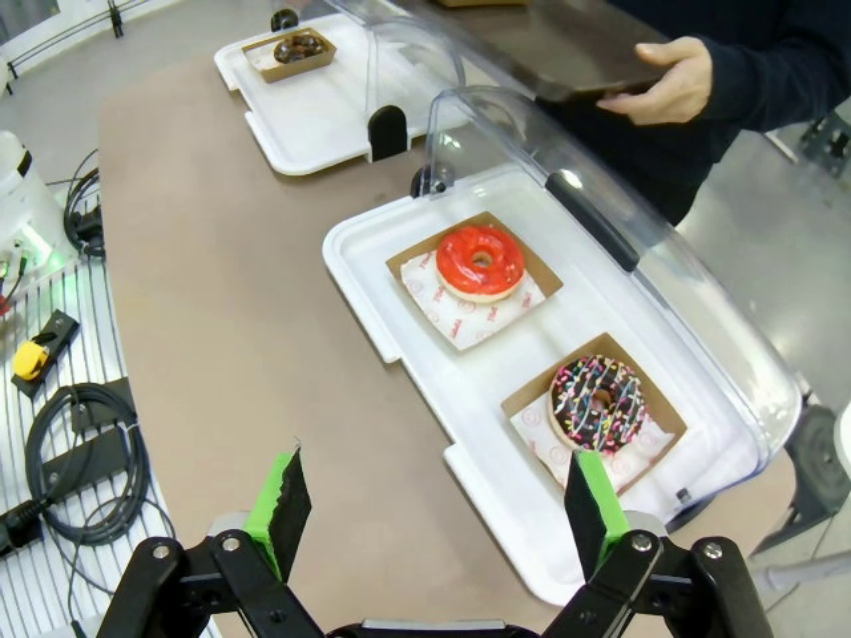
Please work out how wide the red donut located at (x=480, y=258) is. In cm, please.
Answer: Around 9.2 cm.
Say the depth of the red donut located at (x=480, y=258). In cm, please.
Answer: Around 49.9 cm.
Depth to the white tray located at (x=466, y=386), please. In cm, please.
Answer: Around 45.7 cm.
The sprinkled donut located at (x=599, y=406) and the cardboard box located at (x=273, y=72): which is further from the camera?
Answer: The cardboard box.
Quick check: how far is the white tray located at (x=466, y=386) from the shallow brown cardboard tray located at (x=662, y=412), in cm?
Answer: Around 19.6 cm.
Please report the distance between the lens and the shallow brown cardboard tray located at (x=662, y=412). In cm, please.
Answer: Around 42.3 cm.
